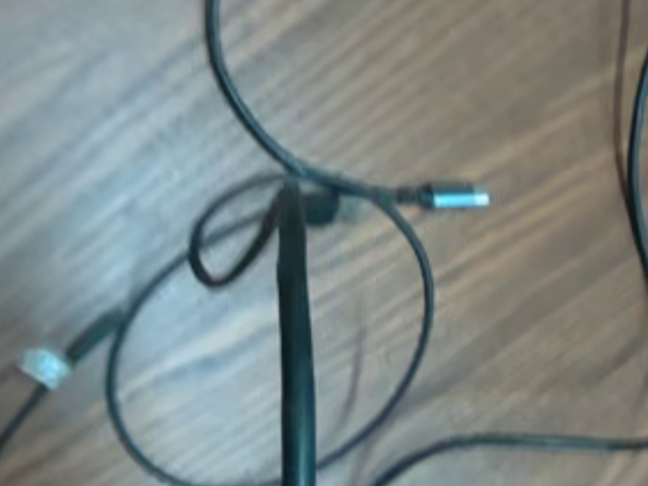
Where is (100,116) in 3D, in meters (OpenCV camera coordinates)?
(-0.088, -0.050, 0.297)

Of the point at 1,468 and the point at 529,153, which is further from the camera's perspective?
the point at 529,153

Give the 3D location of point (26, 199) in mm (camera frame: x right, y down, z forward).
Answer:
(-114, -17, 285)

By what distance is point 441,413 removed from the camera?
0.34m

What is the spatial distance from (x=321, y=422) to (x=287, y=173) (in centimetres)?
10.7

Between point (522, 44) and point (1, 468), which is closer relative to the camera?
point (1, 468)

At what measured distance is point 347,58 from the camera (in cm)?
33.5

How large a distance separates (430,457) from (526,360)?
66 millimetres

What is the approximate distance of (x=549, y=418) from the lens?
356 millimetres

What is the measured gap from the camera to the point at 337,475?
0.32 m

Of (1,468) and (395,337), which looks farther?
(395,337)

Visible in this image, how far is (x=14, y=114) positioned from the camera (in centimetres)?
28.6

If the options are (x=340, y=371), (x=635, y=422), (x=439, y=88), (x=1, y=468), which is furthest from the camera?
(x=635, y=422)

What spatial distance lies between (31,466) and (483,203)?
223 millimetres

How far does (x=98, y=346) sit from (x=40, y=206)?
0.192 feet

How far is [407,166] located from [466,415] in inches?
4.59

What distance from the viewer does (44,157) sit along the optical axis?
0.945ft

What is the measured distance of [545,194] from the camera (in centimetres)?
36.5

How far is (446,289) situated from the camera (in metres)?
0.34

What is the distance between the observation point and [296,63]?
32.7 centimetres

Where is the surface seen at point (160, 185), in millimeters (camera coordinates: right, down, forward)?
(-66, -23, 302)

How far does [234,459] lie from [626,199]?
0.23 m

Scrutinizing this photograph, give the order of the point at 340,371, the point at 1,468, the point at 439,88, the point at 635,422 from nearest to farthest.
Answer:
the point at 1,468, the point at 340,371, the point at 439,88, the point at 635,422
